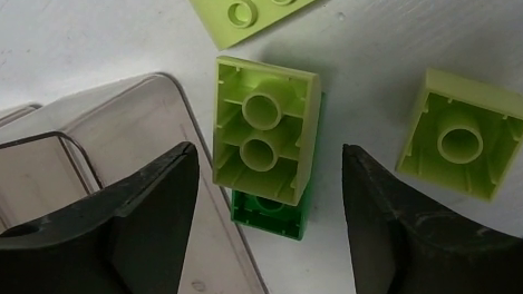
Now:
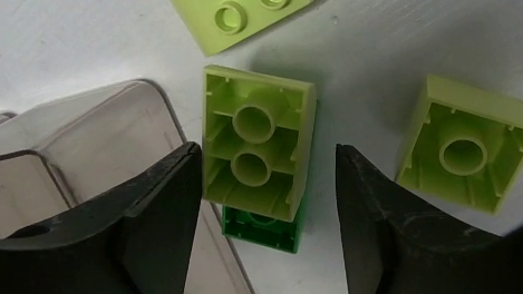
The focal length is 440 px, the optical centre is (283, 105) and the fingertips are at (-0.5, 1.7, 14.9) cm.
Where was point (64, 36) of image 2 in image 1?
[88, 32]
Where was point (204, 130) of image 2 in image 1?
[215, 117]
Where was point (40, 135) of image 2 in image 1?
[63, 122]
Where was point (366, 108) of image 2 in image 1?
[370, 101]
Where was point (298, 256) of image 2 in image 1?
[304, 243]
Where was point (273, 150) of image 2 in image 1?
[280, 137]
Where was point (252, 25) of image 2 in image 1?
[262, 19]
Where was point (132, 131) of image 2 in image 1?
[149, 120]
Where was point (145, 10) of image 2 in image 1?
[164, 7]
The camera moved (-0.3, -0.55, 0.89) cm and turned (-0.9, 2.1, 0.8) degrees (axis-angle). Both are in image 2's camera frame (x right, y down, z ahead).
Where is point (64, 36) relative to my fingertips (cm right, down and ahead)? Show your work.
In image 1: (88, 32)
Lens distortion: small, but the parallax is too slight for a reliable depth
Depth ≈ 17.5 cm
Right of the camera = (x - centre x) · depth / focal length = (64 - 283) · 17.5 / 440 = -8.7 cm
Down from the camera = (y - centre y) · depth / focal length = (36 - 105) · 17.5 / 440 = -2.7 cm
Offset = (right, down, depth) - fingertips = (-8.7, -2.7, 17.5) - (-0.5, 1.7, 14.9) = (-8.2, -4.4, 2.6) cm
Would the fingertips close on that exact spot? no
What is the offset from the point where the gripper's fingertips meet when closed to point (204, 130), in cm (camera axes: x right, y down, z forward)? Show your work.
In image 1: (215, 117)
Lens distortion: small
With the camera's turn undone = (215, 117) rotated by (0.9, -2.1, -0.8) degrees = (199, 111)
Shift in y = 111 - 130 = -19 px
Pixels from centre = 111 - 105 = 6 px
Depth = (focal length · move down - pixels from centre · move ahead) / shift = (440 · (-0.55) - 6 · 0.89) / (-19) = (-242 - 5.34) / (-19) = -247.34 / (-19) = 13.0 cm
Right of the camera = (x - centre x) · depth / focal length = (204 - 283) · 13.0 / 440 = -2.3 cm
Down from the camera = (y - centre y) · depth / focal length = (130 - 105) · 13.0 / 440 = 0.7 cm
Offset = (right, down, depth) - fingertips = (-2.3, 0.7, 13.0) - (-0.5, 1.7, 14.9) = (-1.8, -1.0, -1.9) cm
Would the fingertips close on that exact spot? no
